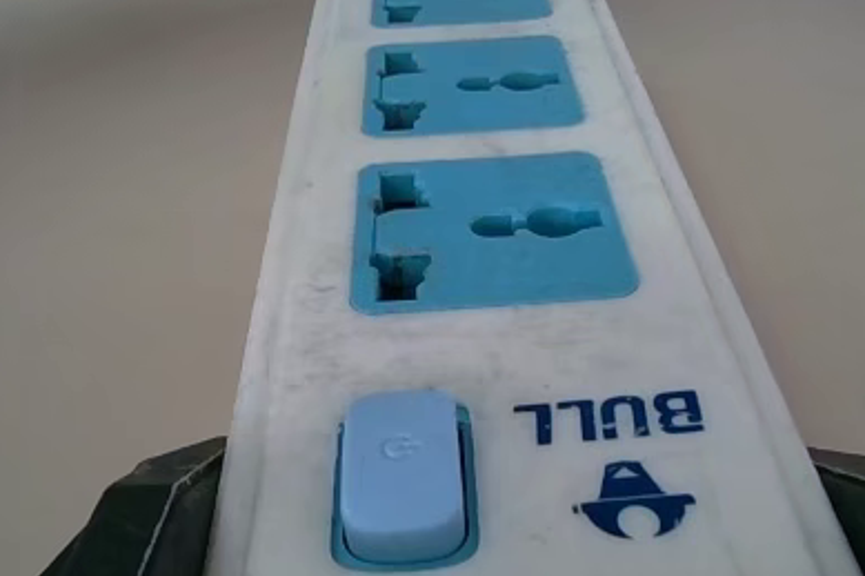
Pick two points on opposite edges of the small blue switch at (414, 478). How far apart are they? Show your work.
Physical span ≈ 1.0 cm
Edge pixels: (341, 478), (463, 478)
Apparent span = 463 − 341 = 122 px
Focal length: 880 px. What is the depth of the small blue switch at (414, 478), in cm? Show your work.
Depth = focal length × physical span / apparent span = 880 × 1.0 / 122 = 7.2 cm
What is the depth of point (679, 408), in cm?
8.1
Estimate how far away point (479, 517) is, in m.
0.074
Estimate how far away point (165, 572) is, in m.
0.068
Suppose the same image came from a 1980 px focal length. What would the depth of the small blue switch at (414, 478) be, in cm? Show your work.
Depth = focal length × physical span / apparent span = 1980 × 1.0 / 122 = 16.2 cm
